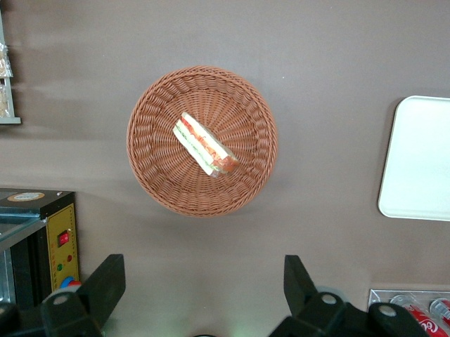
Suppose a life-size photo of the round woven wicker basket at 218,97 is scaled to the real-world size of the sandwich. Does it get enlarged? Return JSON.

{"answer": "no"}

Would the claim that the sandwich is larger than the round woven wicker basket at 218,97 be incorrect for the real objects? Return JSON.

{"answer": "yes"}

